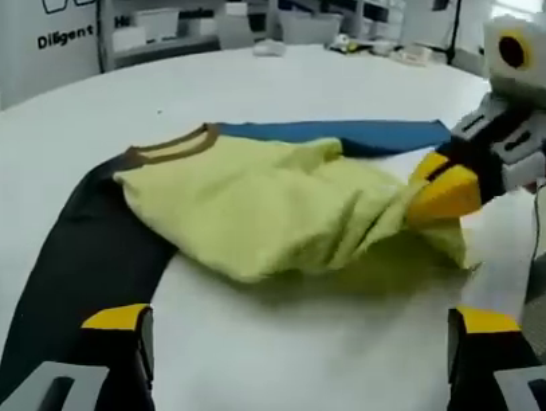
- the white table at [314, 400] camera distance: 140mm
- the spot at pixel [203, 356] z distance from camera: 162mm
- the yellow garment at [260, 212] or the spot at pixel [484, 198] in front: The spot at pixel [484, 198]
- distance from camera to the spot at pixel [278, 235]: 225mm
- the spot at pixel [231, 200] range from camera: 259mm
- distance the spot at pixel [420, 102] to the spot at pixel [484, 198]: 605mm
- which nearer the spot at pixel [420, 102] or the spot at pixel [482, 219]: The spot at pixel [482, 219]
